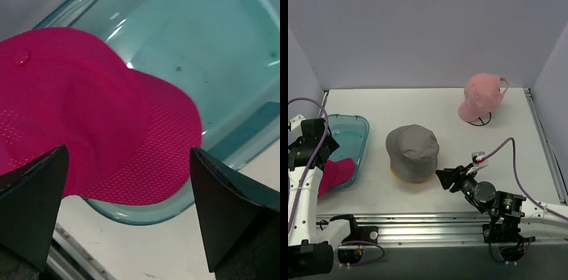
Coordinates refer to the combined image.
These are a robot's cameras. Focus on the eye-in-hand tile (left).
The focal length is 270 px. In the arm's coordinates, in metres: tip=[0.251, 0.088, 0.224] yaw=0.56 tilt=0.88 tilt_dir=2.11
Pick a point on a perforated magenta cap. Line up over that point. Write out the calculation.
Perforated magenta cap: at (72, 110)
Going straight down, the gripper lands at: (131, 136)
Error right in the picture ≈ -0.049 m
Error up in the picture ≈ 0.024 m
Picture right, in the arm's axes = (cos(yaw), sin(yaw)) = (cos(0.56), sin(0.56)) = (0.847, 0.531)
Picture up, in the arm's axes = (-sin(yaw), cos(yaw)) = (-0.531, 0.847)
Move = error right · picture right + error up · picture up = -0.049 · (0.847, 0.531) + 0.024 · (-0.531, 0.847) = (-0.054, -0.006) m
New position = tip + move = (0.251, 0.088) + (-0.054, -0.006) = (0.197, 0.082) m
Distance to move = √((-0.054)² + (-0.006)²) = 0.054 m
Lined up before the move (within 0.02 m)? 0.054 ≥ 0.02, so no
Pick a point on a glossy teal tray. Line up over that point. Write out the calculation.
Glossy teal tray: at (229, 36)
Going straight down, the gripper lands at: (131, 136)
Error right in the picture ≈ 0.131 m
Error up in the picture ≈ 0.132 m
Picture right, in the arm's axes = (cos(yaw), sin(yaw)) = (cos(0.56), sin(0.56)) = (0.847, 0.531)
Picture up, in the arm's axes = (-sin(yaw), cos(yaw)) = (-0.531, 0.847)
Move = error right · picture right + error up · picture up = 0.131 · (0.847, 0.531) + 0.132 · (-0.531, 0.847) = (0.041, 0.181) m
New position = tip + move = (0.251, 0.088) + (0.041, 0.181) = (0.292, 0.269) m
Distance to move = √(0.041² + 0.181²) = 0.186 m
Lined up before the move (within 0.02 m)? 0.186 ≥ 0.02, so no
